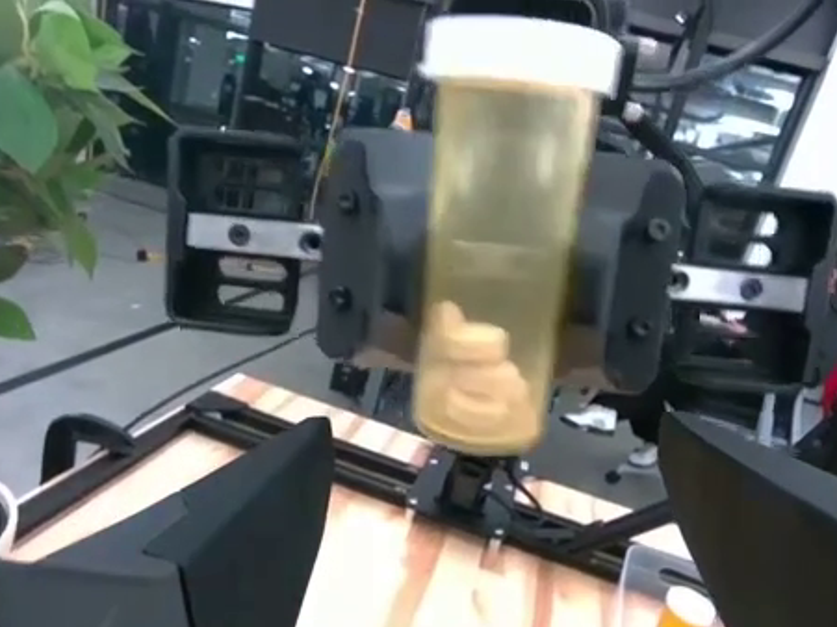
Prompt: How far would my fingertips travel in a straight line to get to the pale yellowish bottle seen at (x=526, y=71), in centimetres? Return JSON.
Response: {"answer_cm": 6.2}

